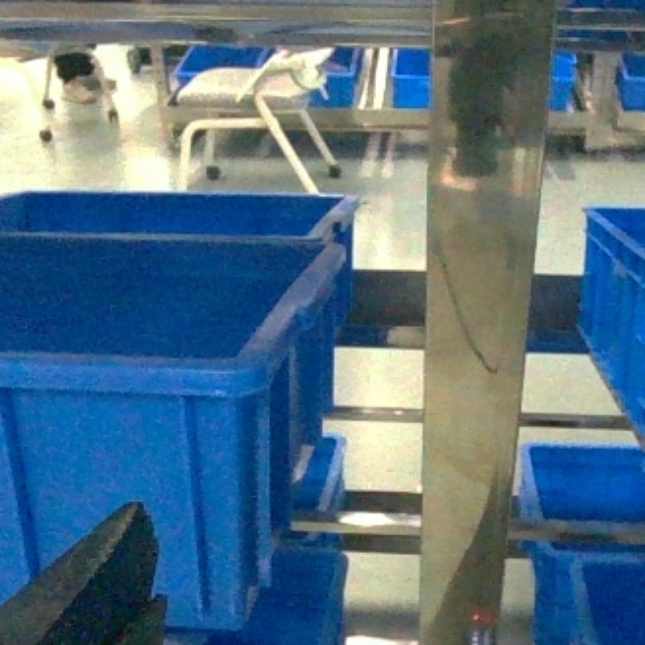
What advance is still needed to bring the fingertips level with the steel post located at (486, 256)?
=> The steel post located at (486, 256) is 18.1 cm ahead.
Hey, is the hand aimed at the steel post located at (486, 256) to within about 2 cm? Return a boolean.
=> false
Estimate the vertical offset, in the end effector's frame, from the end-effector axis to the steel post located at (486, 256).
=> The up/down offset of the steel post located at (486, 256) from the tool axis, in the tool frame, is 4.3 cm down.
